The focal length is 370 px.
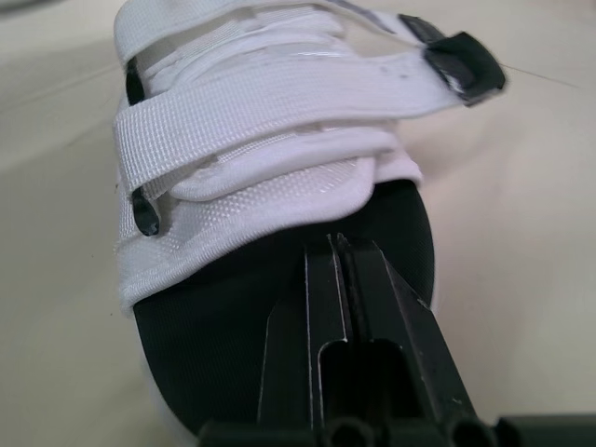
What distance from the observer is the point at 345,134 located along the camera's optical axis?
0.314 feet

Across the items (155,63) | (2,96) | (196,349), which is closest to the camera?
(196,349)

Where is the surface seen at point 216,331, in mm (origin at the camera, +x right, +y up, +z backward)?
(-20, -26, -89)

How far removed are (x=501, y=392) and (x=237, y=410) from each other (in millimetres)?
71

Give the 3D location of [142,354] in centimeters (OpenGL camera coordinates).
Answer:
(-4.6, -3.7, -10.5)

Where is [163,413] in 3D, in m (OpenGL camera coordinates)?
(-0.034, -0.047, -0.091)

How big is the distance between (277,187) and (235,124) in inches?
0.77

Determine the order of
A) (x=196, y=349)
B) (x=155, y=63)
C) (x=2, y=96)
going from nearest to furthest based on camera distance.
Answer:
(x=196, y=349) < (x=155, y=63) < (x=2, y=96)

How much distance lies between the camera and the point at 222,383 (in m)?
0.084

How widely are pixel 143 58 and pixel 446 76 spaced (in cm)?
10.0

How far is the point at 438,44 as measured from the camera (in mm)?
115

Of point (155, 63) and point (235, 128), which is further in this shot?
point (155, 63)

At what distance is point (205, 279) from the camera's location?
0.095 meters

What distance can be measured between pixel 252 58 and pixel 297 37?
1.7cm

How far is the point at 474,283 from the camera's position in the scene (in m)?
0.119

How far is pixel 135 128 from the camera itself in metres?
0.096

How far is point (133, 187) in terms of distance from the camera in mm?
92

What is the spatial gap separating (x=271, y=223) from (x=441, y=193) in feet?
0.298

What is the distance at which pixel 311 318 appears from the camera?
64 millimetres

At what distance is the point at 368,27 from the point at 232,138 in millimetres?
73

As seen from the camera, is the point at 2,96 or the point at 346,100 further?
the point at 2,96

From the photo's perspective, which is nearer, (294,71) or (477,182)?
(294,71)

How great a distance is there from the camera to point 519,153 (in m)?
0.167
